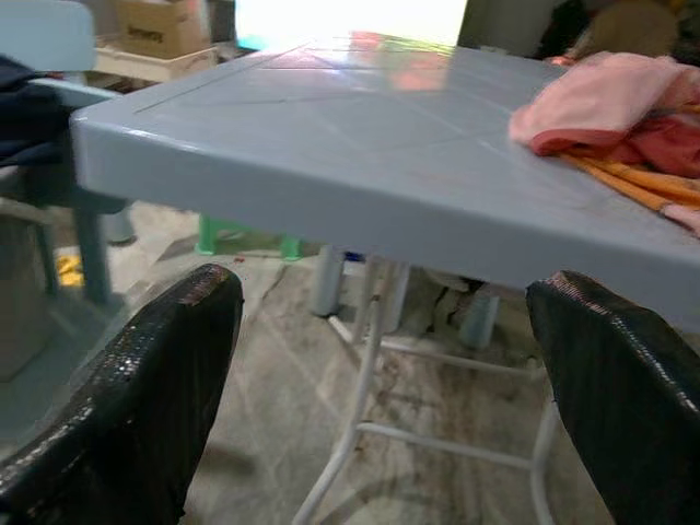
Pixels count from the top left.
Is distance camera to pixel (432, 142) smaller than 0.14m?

nope

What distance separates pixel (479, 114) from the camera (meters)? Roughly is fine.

0.44m

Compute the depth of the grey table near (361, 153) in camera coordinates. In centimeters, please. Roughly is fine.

29cm

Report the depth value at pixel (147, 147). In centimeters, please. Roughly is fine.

25cm

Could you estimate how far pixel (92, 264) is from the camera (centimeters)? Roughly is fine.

81cm

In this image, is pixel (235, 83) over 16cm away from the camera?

yep

